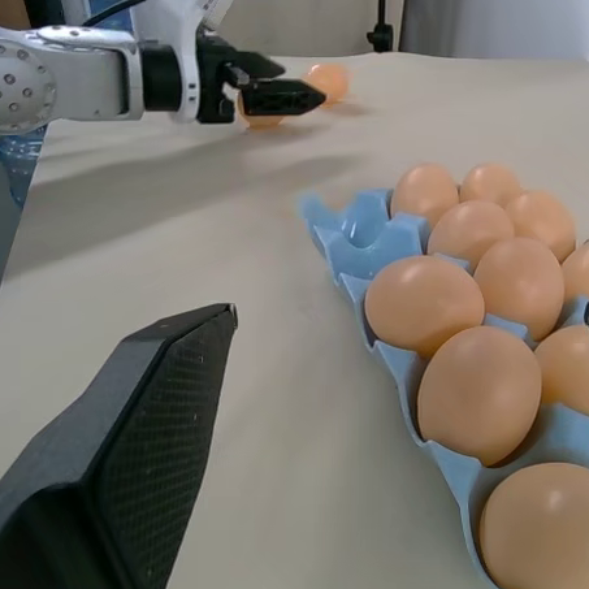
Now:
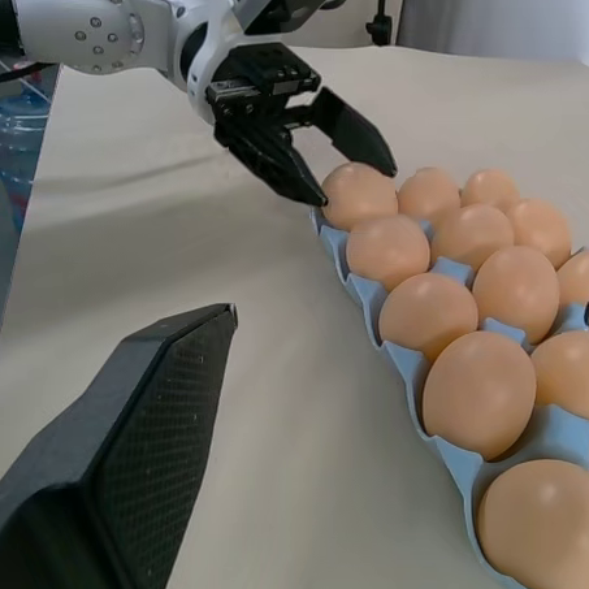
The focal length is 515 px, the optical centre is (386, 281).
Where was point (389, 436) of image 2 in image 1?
[383, 442]
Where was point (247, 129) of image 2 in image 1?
moved
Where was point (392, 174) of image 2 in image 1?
moved
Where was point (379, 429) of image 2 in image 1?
[372, 435]
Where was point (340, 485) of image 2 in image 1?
[329, 496]
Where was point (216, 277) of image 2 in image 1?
[207, 283]
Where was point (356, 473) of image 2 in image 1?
[348, 483]
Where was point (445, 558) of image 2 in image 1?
[442, 573]
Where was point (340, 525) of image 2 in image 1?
[328, 539]
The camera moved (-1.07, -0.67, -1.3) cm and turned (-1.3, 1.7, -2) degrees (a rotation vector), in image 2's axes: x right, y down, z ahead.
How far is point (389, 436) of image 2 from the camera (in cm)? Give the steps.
In image 1: (383, 442)
Lens distortion: small
With the camera's turn undone = (383, 442) rotated by (1.3, -1.7, 2) degrees = (362, 429)
Parallax in x = 362 - 389 = -27 px
Pixels from centre = 362 - 386 = -24 px
Depth = (focal length * move right - pixels from centre * move ahead) / parallax = (515 * (-1.07) - (-24) * (-1.3)) / (-27) = (-551.05 - 31.2) / (-27) = -582.25 / (-27) = 21.6 cm
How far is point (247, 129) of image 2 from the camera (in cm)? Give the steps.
In image 1: it moved, so can't triangulate
Estimated depth ≈ 29.1 cm
